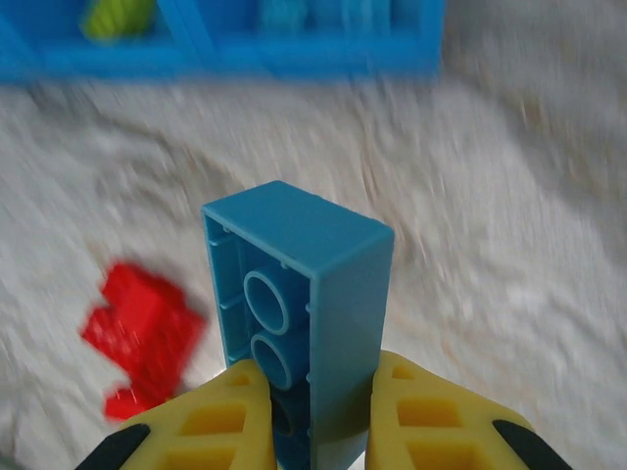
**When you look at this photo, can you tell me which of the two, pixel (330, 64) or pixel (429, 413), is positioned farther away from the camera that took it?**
Pixel (330, 64) sits farther back.

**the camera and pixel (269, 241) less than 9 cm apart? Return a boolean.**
True

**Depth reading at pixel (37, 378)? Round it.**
35 cm, roughly.

